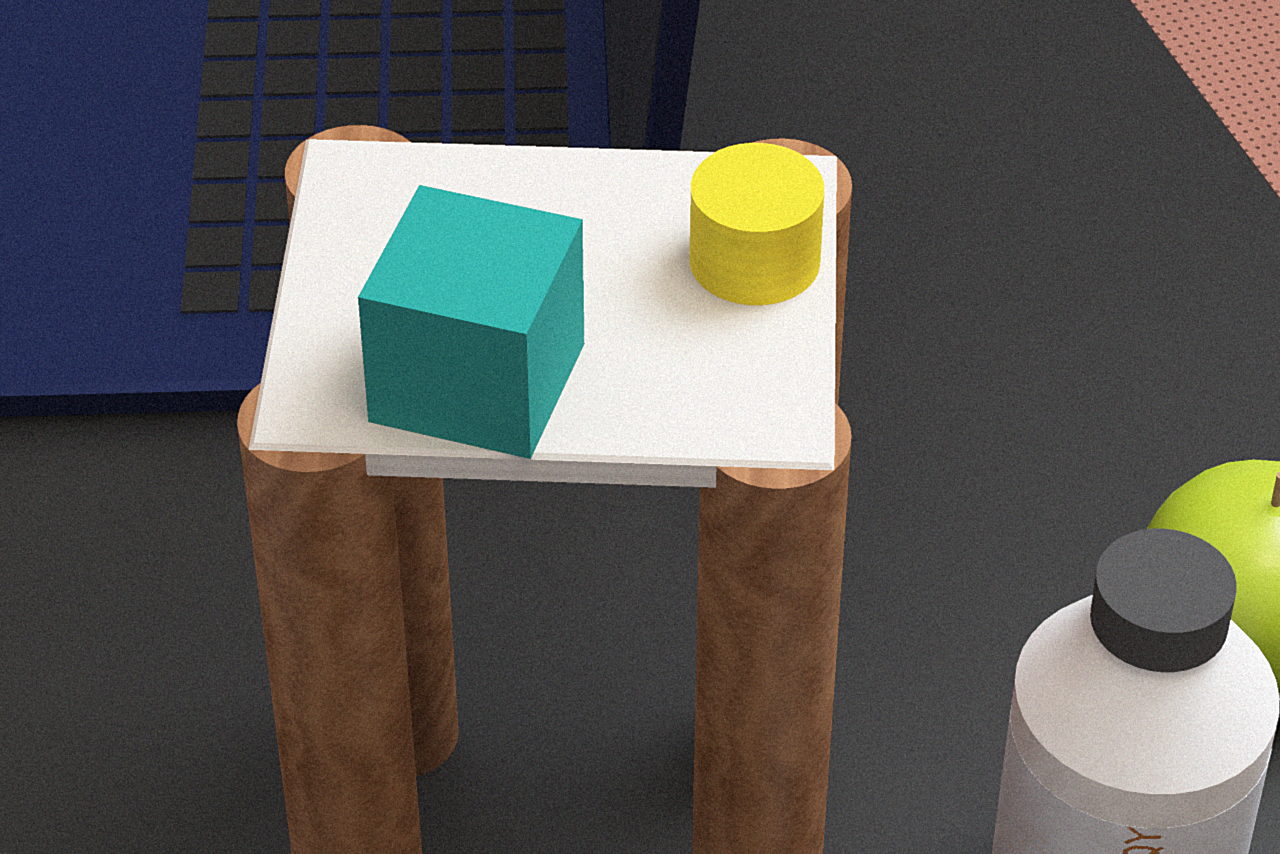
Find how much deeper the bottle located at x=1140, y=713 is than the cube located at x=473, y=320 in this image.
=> around 95 millimeters
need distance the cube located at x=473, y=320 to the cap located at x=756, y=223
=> around 69 millimeters
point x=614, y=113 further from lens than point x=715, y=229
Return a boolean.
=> true
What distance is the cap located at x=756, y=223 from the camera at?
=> around 635 millimeters
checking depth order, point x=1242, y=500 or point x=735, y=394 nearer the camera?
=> point x=735, y=394
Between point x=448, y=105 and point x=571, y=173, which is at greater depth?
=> point x=448, y=105
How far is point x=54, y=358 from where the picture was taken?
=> around 891 millimeters
